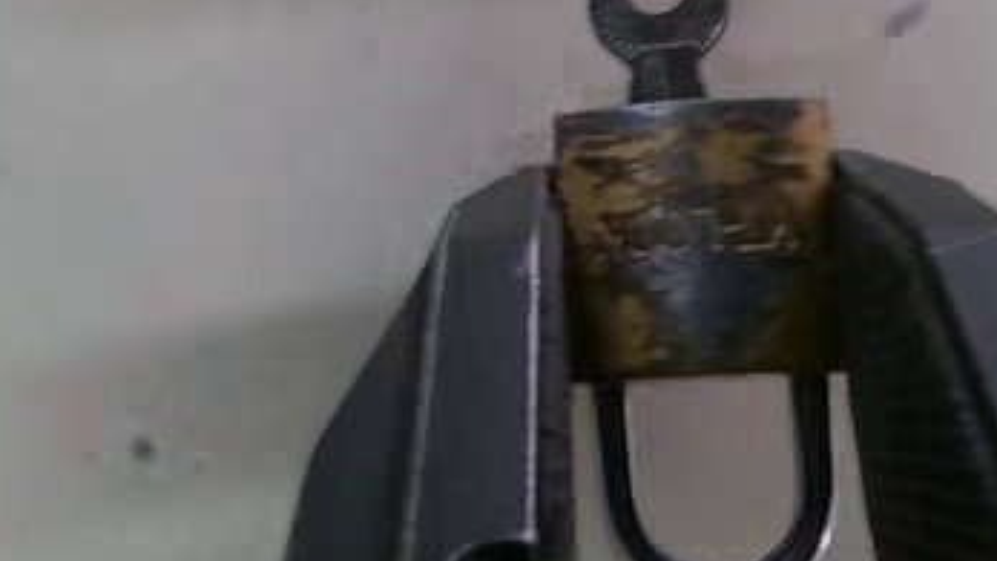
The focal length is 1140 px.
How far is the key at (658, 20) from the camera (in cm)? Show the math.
Physical size ≈ 1.3 cm
Edges: (590, 20), (725, 20)
Size in pixels = 725 - 590 = 135 px
Depth = focal length * physical size / size in pixels = 1140 * 1.3 / 135 = 11.0 cm
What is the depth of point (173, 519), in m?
0.10
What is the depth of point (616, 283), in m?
0.09
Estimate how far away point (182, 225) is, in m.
0.11
